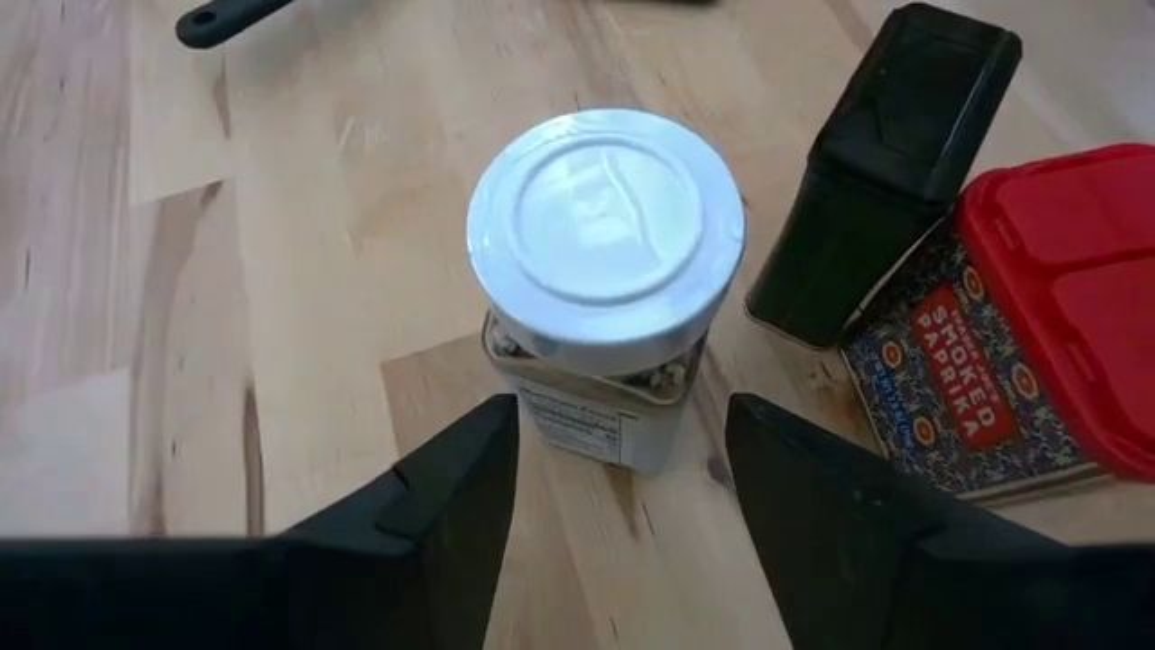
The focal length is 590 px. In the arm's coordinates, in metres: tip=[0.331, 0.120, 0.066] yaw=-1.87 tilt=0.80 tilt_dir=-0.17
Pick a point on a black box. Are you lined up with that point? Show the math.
Black box: pixel (887, 163)
Spot straight below the gripper: (646, 496)
Gap right in the image ≈ 0.056 m
Gap up in the image ≈ 0.058 m
Image right, in the arm's axes = (cos(yaw), sin(yaw)) = (cos(-1.87), sin(-1.87)) = (-0.295, -0.956)
Image up, in the arm's axes = (-sin(yaw), cos(yaw)) = (0.956, -0.295)
Move = gap right × image right + gap up × image up = 0.056 × (-0.295, -0.956) + 0.058 × (0.956, -0.295) = (0.039, -0.071) m
New position = tip + move = (0.331, 0.120) + (0.039, -0.071) = (0.370, 0.049) m
Distance to move = √(0.039² + (-0.071)²) = 0.081 m
Lined up (within 0.02 m)? 0.081 ≥ 0.02, so no
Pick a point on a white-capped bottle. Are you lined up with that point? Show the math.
White-capped bottle: pixel (607, 213)
Spot straight below the gripper: (646, 496)
Gap right in the image ≈ -0.003 m
Gap up in the image ≈ 0.026 m
Image right, in the arm's axes = (cos(yaw), sin(yaw)) = (cos(-1.87), sin(-1.87)) = (-0.295, -0.956)
Image up, in the arm's axes = (-sin(yaw), cos(yaw)) = (0.956, -0.295)
Move = gap right × image right + gap up × image up = -0.003 × (-0.295, -0.956) + 0.026 × (0.956, -0.295) = (0.026, -0.005) m
New position = tip + move = (0.331, 0.120) + (0.026, -0.005) = (0.357, 0.115) m
Distance to move = √(0.026² + (-0.005)²) = 0.026 m
Lined up (within 0.02 m)? 0.026 ≥ 0.02, so no
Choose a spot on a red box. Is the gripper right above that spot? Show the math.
Red box: pixel (1029, 325)
Spot straight below the gripper: (646, 496)
Gap right in the image ≈ 0.076 m
Gap up in the image ≈ 0.019 m
Image right, in the arm's axes = (cos(yaw), sin(yaw)) = (cos(-1.87), sin(-1.87)) = (-0.295, -0.956)
Image up, in the arm's axes = (-sin(yaw), cos(yaw)) = (0.956, -0.295)
Move = gap right × image right + gap up × image up = 0.076 × (-0.295, -0.956) + 0.019 × (0.956, -0.295) = (-0.004, -0.078) m
New position = tip + move = (0.331, 0.120) + (-0.004, -0.078) = (0.327, 0.042) m
Distance to move = √((-0.004)² + (-0.078)²) = 0.078 m
Lined up (within 0.02 m)? 0.078 ≥ 0.02, so no
